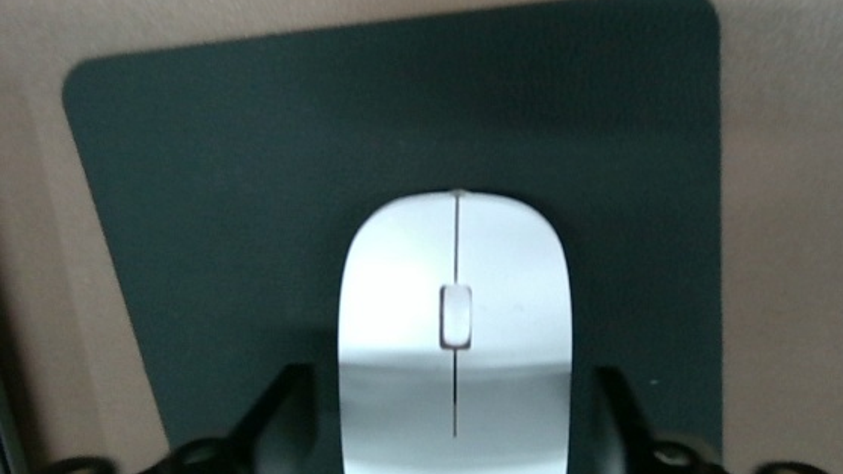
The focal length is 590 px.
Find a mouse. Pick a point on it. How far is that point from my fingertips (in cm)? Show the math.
Where the fingertips would meet: at (452, 408), depth ≈ 16.4 cm
Mouse: at (456, 293), depth ≈ 14.1 cm
Forward = object depth − fingertip depth = 14.1 − 16.4 = -2.3 cm
Right of the fingertips ≈ 0.2 cm
Down from the fingertips ≈ -3.7 cm
Straight-line distance = √(forward² + right² + down²) = √((-2.3)² + 0.2² + (-3.7)²) = 4.4 cm
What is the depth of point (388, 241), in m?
0.140
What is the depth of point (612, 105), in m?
0.147
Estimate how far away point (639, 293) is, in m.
0.161
